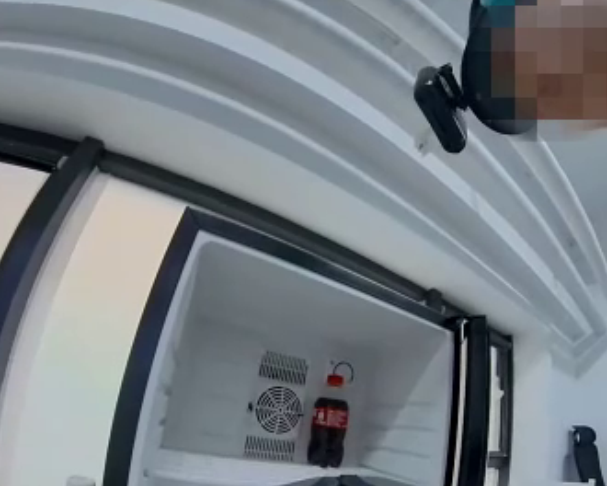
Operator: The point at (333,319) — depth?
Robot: The estimated depth of the point at (333,319) from the camera is 39.1 centimeters.
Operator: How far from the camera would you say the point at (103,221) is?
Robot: The camera's distance to the point at (103,221) comes out to 91.6 centimeters.
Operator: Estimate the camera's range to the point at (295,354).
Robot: The depth at the point at (295,354) is 46.3 centimeters.
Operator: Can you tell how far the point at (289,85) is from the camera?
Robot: The point at (289,85) sits 96.8 centimeters from the camera.
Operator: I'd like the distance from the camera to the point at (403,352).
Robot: As far as I can tell, the point at (403,352) is 42.3 centimeters from the camera.
